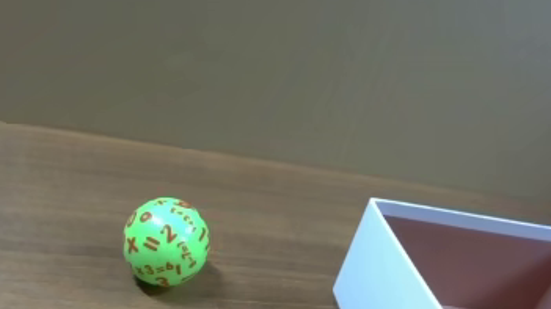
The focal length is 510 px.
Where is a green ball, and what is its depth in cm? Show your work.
Position in the image: (167, 236)
Edge pixels: (167, 198), (167, 286)
Size in pixels = 286 - 198 = 88 px
True size ≈ 6.3 cm
Depth = focal length × true size / size in pixels = 510 × 6.3 / 88 = 36.5 cm
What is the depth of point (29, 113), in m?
0.577
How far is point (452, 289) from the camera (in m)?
0.427
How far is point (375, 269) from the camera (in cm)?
34.9
